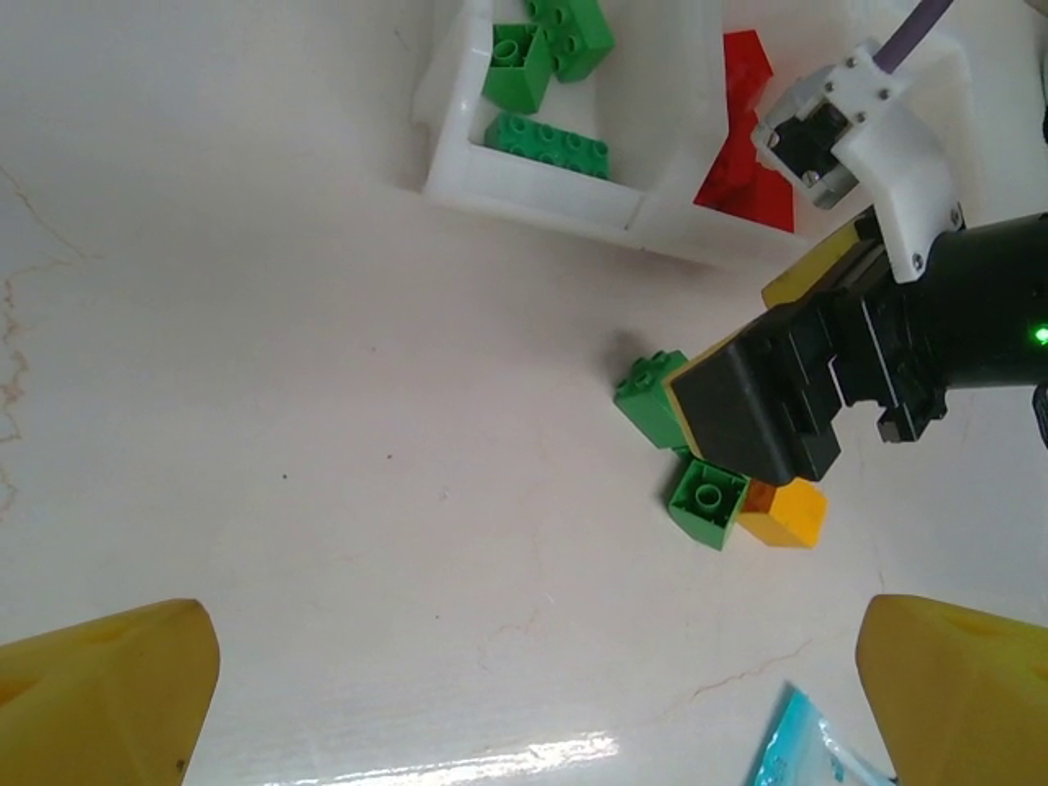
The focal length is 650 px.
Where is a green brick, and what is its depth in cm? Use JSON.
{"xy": [642, 400], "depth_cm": 32.5}
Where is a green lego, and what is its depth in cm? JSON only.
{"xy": [514, 135], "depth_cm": 31.4}
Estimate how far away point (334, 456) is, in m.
0.272
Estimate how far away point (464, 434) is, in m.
0.301
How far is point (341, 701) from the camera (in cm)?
25.8
